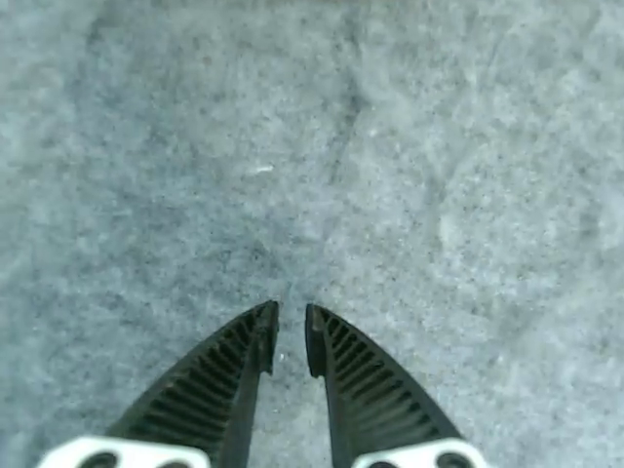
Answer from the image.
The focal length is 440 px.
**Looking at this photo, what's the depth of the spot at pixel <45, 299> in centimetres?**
12.8

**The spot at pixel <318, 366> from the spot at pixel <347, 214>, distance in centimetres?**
4.7

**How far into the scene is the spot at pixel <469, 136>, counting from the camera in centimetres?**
14.1

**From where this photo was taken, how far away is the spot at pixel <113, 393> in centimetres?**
12.5

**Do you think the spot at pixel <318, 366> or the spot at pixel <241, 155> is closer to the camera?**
spot at pixel <318, 366>

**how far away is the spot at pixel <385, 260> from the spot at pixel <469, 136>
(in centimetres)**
4.9

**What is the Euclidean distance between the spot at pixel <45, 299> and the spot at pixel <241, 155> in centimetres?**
7.1

